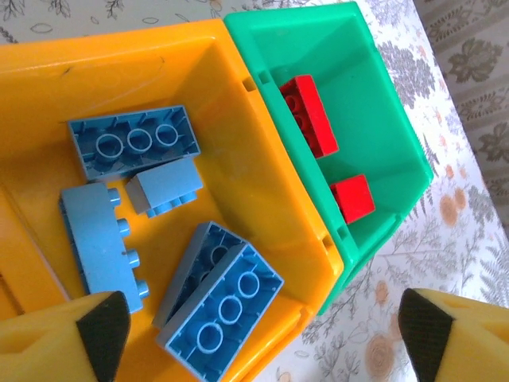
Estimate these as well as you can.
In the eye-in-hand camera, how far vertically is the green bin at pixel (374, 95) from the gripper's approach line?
Up: 3.6 cm
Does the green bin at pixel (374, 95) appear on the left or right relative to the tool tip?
Right
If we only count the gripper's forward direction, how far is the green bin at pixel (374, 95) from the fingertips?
Roughly 16.3 cm
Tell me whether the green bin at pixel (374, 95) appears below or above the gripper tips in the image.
Above
